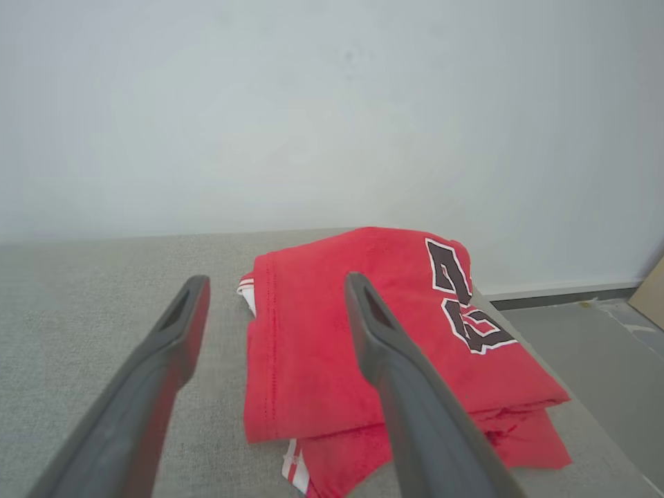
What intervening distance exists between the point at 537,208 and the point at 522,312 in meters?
0.328

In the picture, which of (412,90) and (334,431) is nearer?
(334,431)

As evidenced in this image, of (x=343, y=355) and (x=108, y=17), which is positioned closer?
(x=343, y=355)

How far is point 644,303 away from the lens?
974 millimetres

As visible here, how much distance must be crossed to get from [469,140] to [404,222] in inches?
6.87

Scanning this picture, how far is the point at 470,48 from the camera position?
0.552 meters

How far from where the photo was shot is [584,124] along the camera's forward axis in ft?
2.228

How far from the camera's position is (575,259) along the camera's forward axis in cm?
87.2

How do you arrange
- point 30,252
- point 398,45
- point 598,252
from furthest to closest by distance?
point 598,252 > point 398,45 > point 30,252

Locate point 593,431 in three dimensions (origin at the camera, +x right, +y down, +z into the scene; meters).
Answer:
(0.202, 0.141, 0.268)

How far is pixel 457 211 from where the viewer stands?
0.703 m

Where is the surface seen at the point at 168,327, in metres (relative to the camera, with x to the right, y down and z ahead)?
(-0.041, 0.019, 0.079)

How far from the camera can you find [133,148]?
1.574ft

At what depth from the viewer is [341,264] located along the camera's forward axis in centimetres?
25.9

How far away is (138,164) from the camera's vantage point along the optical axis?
0.492 meters

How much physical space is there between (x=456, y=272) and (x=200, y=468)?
239 mm

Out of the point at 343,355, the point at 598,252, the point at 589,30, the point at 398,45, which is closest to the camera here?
the point at 343,355

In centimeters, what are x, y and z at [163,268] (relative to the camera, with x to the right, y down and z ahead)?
(-18.2, 2.0, 34.6)

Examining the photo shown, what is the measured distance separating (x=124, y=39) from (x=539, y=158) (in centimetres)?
71.3

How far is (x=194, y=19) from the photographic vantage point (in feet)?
1.411

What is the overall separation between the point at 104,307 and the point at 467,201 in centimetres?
64.2

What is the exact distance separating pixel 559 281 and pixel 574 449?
75.9cm

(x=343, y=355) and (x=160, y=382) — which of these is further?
(x=343, y=355)
